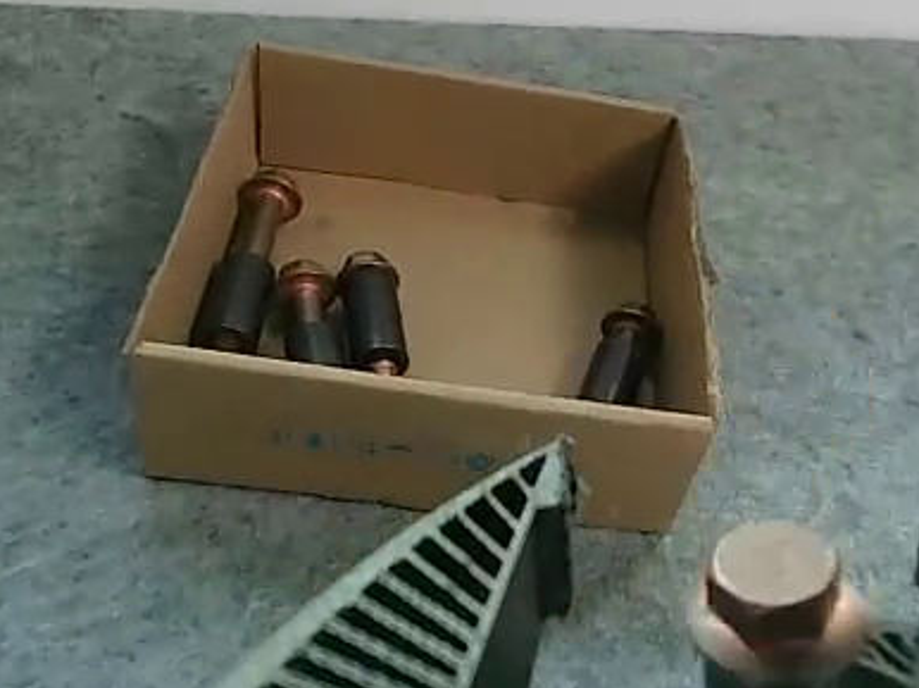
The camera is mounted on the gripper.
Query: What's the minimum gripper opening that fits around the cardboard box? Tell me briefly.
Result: The cardboard box has a width of 6.1 inches.
